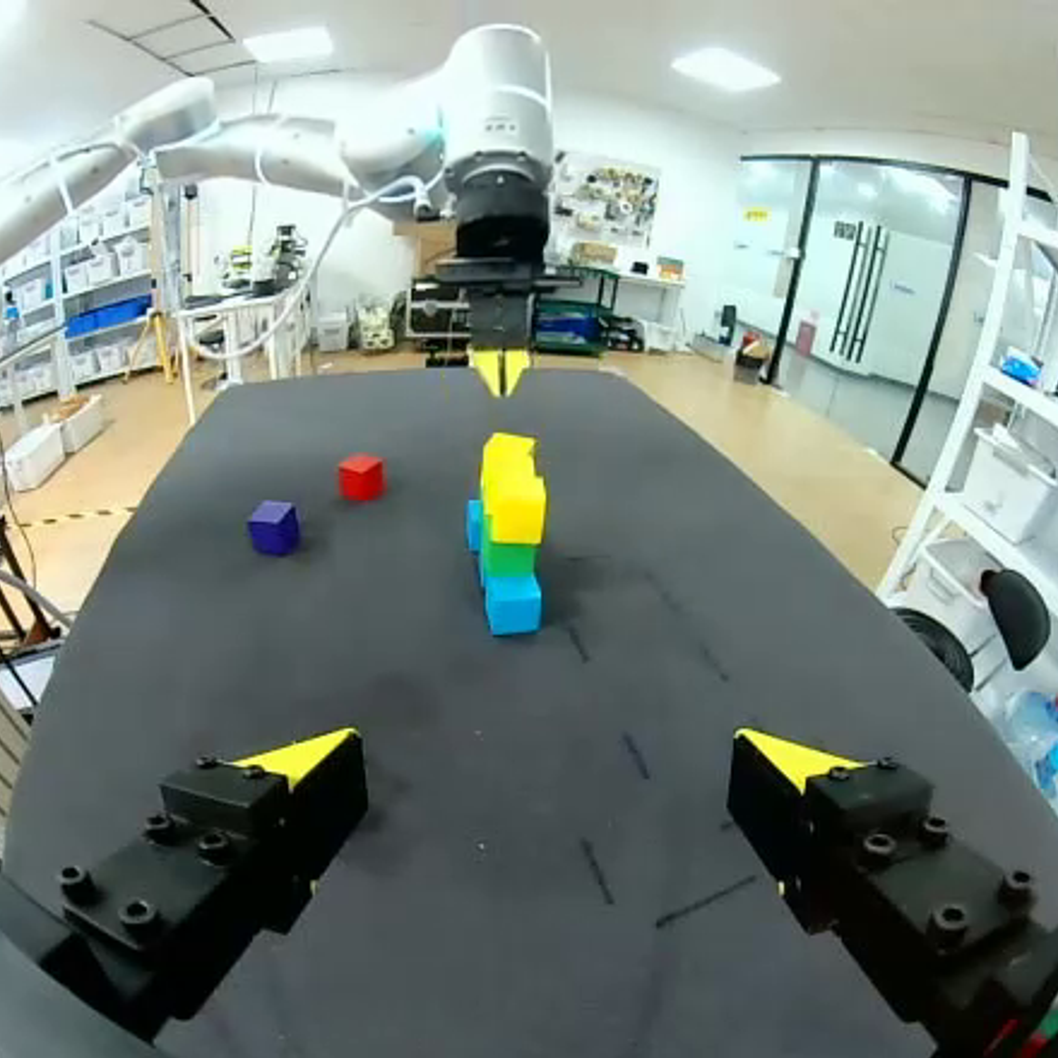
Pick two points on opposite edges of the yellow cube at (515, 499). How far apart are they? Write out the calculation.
True size ~ 4.2 cm
Opposite edges: (515, 472), (515, 542)
Apparent size = 542 - 472 = 70 px
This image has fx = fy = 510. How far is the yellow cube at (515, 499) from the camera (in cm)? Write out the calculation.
Distance = focal length * true size / apparent size = 510 * 4.2 / 70 = 30.6 cm
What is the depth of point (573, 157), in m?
3.339
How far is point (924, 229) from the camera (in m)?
2.301
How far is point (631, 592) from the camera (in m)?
0.372
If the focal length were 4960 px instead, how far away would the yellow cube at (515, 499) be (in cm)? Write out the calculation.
Distance = focal length * true size / apparent size = 4960 * 4.2 / 70 = 297.6 cm
